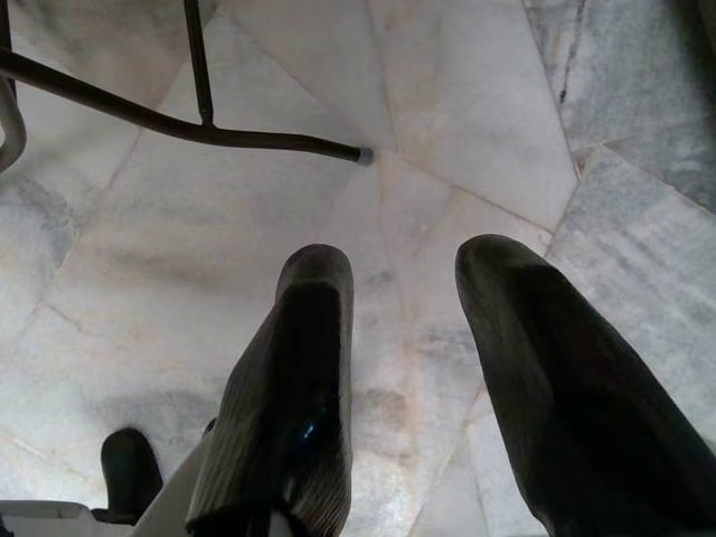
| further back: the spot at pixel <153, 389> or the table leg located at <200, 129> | spot at pixel <153, 389> |
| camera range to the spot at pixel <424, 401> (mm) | 634 |
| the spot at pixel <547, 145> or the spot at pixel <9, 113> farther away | spot at pixel <547, 145> |
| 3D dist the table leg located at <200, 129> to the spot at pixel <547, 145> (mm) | 485 |
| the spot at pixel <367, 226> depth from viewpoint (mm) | 658 |
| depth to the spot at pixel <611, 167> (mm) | 665 |
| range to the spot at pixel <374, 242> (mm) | 655 |
